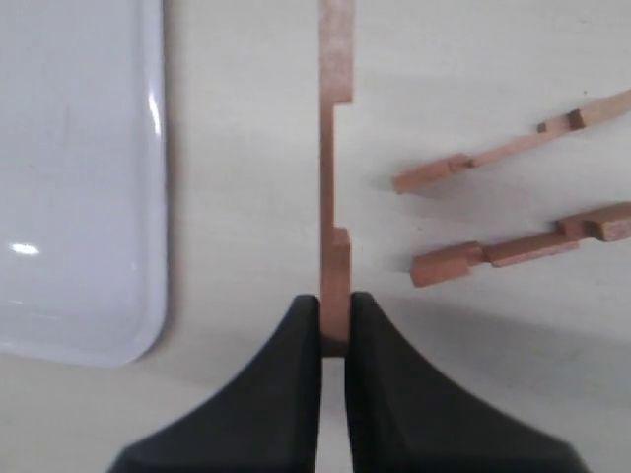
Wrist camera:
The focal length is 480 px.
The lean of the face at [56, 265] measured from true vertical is 89 deg.
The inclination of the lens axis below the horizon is 74 deg.
